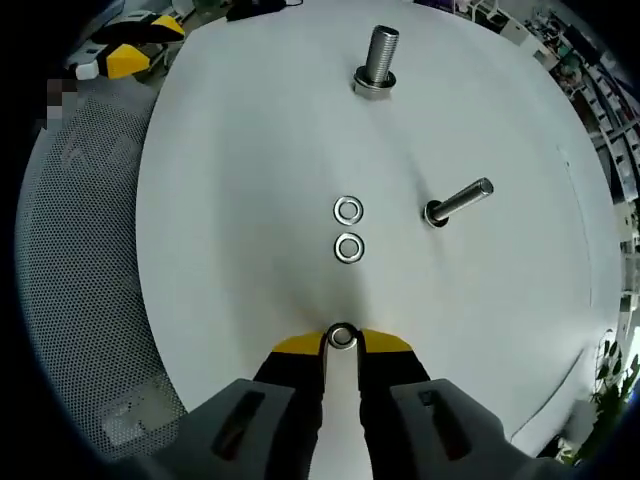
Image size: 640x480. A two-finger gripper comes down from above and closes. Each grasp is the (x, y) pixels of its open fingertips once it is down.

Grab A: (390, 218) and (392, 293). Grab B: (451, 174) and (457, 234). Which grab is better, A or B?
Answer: B

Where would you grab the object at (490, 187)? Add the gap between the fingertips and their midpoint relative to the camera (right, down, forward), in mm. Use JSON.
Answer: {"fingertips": [[444, 180], [468, 226]], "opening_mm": 31, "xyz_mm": [74, -21, 110]}

